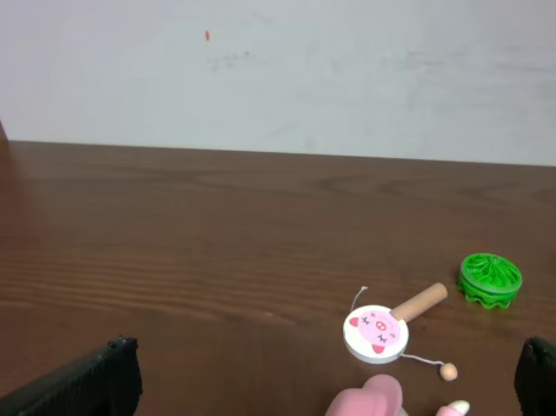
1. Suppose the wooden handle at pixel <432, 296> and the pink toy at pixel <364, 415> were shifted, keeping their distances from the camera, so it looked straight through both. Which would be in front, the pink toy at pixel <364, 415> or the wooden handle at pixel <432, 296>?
the pink toy
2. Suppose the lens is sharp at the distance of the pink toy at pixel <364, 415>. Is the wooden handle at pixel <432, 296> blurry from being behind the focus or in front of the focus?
behind the focus
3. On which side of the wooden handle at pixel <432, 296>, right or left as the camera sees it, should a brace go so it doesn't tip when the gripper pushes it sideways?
right
